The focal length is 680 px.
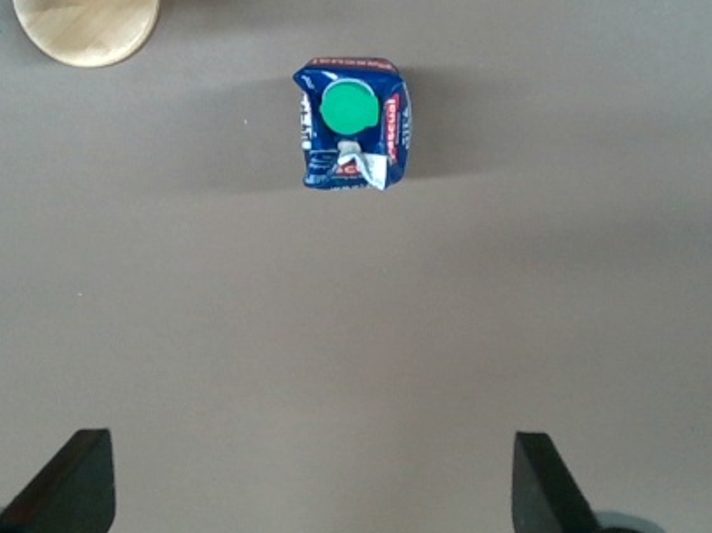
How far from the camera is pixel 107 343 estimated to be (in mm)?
645

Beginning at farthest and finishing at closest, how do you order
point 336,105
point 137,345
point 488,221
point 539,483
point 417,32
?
point 137,345 → point 488,221 → point 417,32 → point 336,105 → point 539,483

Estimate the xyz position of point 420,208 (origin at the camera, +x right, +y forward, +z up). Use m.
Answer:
(0.057, 0.602, 0.052)

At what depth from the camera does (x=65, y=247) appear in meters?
0.62

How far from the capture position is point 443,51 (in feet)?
1.86

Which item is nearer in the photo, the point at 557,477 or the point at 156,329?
the point at 557,477

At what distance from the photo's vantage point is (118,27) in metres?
0.56

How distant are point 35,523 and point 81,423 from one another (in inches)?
23.54

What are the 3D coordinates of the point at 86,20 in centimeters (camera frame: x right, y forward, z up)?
(-22.8, 55.7, 20.9)

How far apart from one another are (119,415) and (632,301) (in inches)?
19.45

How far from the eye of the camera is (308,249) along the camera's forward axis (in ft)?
2.02

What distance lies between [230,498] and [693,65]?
1.923 ft

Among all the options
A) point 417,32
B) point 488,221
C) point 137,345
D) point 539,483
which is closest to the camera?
point 539,483

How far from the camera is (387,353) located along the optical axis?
63.9 centimetres

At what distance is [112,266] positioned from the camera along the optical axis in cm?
62.5

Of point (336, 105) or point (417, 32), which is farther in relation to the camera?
point (417, 32)

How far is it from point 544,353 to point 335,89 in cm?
35.8

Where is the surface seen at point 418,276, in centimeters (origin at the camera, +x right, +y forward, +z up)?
(5.7, 61.9, -0.9)

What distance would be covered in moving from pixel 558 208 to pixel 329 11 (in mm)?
263

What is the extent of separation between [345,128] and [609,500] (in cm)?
48.4

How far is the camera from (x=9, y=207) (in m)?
0.61

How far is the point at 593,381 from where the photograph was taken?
64.1cm

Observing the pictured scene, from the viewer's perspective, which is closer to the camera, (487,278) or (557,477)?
(557,477)
